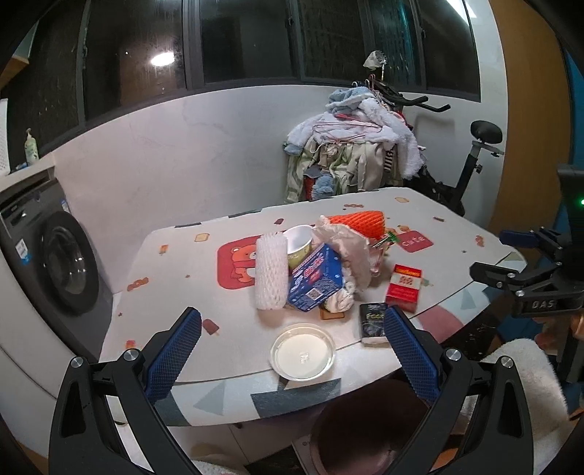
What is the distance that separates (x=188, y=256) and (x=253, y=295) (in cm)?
22.6

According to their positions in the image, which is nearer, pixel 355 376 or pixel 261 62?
pixel 355 376

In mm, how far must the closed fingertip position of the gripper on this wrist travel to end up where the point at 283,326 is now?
222

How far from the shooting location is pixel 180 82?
94.9 cm

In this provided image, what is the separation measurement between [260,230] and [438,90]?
65.91 inches

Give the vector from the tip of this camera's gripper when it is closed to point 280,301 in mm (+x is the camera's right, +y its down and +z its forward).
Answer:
(-14, 54, 198)

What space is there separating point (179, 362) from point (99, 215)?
1.30 meters

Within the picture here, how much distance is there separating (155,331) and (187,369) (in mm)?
108

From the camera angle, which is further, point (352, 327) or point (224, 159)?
point (224, 159)

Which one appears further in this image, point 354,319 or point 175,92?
point 175,92

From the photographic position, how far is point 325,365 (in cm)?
26.8

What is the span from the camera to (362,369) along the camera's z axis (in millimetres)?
259

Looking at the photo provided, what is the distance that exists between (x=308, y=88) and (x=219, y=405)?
61.35 inches

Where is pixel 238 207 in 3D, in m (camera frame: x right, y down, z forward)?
(-0.316, -0.215, 1.344)

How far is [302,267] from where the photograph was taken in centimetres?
38.0

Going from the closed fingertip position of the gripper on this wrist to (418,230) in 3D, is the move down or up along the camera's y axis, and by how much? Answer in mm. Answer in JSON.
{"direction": "up", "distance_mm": 66}

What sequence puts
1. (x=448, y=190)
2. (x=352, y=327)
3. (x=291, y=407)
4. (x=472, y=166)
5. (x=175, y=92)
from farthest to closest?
(x=448, y=190) > (x=175, y=92) > (x=472, y=166) > (x=352, y=327) > (x=291, y=407)

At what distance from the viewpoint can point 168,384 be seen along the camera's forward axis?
0.223 ft

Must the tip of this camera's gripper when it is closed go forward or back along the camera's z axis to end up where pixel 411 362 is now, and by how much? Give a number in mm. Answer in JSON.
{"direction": "back", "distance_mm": 56}

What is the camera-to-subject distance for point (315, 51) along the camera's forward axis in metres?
1.27

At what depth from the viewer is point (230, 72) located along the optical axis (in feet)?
3.53

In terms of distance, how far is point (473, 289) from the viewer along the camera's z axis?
1.078 feet

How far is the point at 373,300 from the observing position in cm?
35.6

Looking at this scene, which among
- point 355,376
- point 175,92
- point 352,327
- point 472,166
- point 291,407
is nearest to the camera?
point 291,407

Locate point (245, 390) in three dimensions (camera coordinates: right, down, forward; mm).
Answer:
(-59, 193, 245)

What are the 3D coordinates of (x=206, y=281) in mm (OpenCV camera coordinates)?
(-169, 79, 431)

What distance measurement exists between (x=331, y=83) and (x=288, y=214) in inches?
51.96
